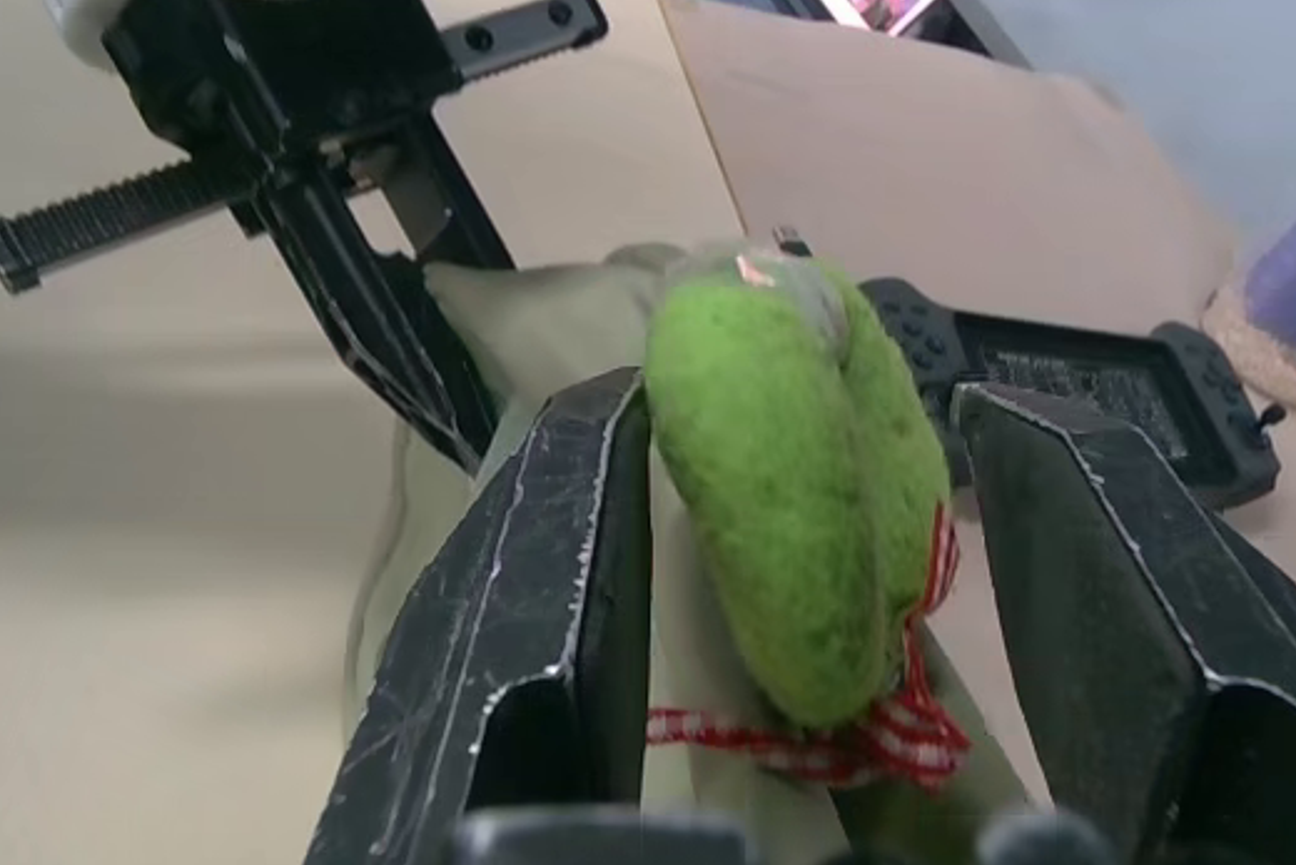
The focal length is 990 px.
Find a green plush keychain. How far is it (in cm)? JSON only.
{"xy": [798, 444], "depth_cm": 8.3}
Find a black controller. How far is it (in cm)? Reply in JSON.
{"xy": [1170, 382], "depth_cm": 45.8}
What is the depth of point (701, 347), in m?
0.087
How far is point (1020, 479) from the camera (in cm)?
8.8
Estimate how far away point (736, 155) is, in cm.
52.0
